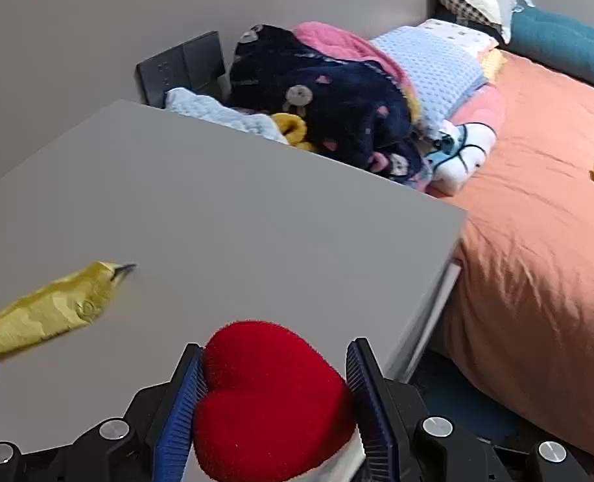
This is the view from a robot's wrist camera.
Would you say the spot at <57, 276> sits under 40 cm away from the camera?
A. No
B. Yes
B. Yes
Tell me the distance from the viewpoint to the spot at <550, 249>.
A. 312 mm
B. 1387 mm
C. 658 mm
C. 658 mm
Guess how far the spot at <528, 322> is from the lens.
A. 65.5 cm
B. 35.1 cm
A. 65.5 cm
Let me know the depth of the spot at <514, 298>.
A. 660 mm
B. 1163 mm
A. 660 mm
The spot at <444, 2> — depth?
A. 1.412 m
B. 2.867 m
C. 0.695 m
A. 1.412 m
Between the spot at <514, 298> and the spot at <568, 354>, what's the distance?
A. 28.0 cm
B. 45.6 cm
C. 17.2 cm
C. 17.2 cm
